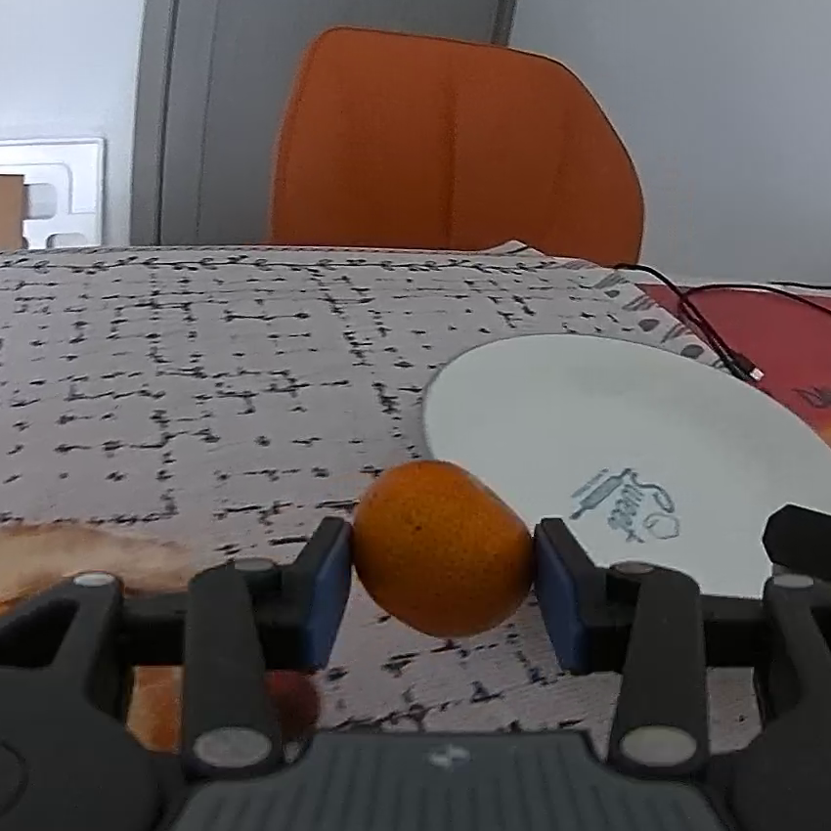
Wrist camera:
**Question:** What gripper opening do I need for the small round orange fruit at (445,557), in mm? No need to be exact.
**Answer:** 36 mm

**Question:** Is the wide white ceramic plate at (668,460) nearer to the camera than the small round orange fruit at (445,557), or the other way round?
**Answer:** the small round orange fruit

